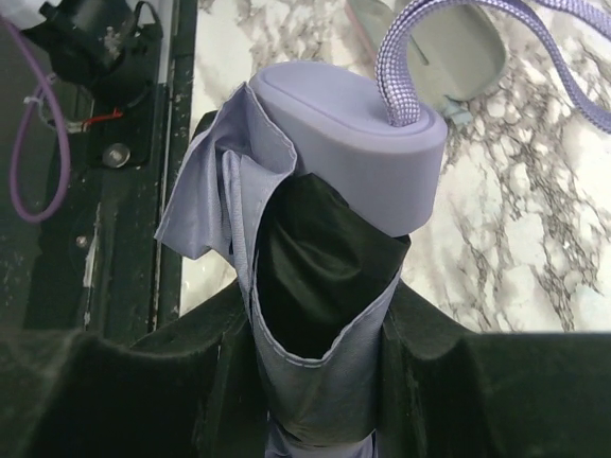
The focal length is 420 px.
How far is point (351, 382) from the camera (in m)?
0.090
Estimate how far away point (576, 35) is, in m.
0.523
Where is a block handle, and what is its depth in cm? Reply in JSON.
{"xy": [345, 135], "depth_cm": 8.0}
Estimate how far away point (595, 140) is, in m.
0.471
